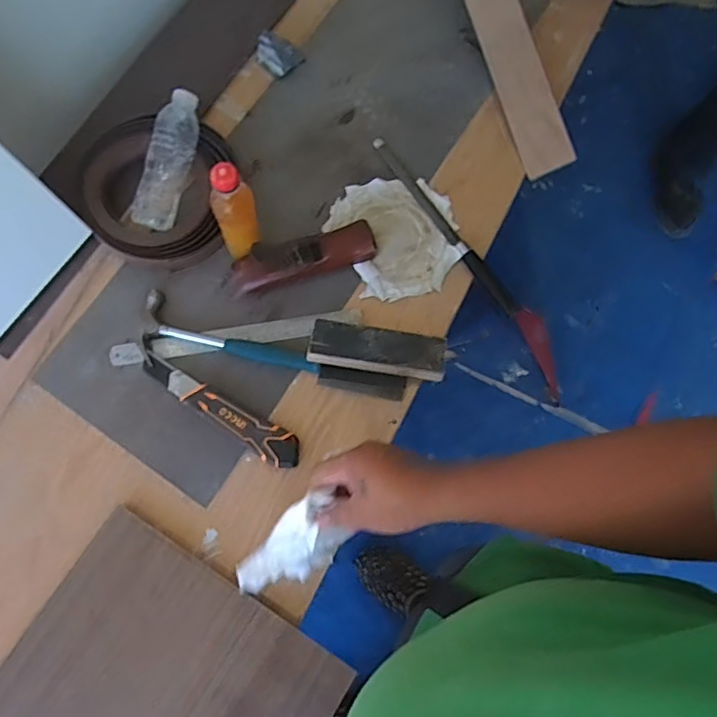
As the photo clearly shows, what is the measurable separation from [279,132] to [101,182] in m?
0.265

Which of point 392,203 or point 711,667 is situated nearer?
point 711,667

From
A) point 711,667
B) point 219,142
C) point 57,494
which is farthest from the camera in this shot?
point 219,142

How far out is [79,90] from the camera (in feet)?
2.890

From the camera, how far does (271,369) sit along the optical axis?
73.9cm

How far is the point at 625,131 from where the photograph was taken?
1.562 meters

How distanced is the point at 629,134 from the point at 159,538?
1.543 metres

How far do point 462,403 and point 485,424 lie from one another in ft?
0.238

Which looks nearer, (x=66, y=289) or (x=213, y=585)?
(x=213, y=585)

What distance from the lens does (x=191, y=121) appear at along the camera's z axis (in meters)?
0.772

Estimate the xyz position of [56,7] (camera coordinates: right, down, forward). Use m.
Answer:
(-0.437, -0.509, 0.821)

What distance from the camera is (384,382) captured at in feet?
2.387

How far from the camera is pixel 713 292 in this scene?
1416 millimetres

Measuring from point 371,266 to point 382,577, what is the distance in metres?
0.727

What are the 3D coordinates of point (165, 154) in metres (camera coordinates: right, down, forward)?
(-0.257, -0.271, 0.754)

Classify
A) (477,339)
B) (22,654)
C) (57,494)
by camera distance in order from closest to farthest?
(22,654) < (57,494) < (477,339)

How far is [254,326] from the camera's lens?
2.500 ft

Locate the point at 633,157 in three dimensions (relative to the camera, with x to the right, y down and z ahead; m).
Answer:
(0.731, -0.534, 1.525)

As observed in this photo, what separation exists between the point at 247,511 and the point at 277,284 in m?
0.297

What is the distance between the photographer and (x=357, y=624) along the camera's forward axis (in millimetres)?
1187

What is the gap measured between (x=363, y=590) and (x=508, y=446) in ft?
1.514

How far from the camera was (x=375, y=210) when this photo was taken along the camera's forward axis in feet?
2.624

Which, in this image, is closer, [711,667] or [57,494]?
[711,667]
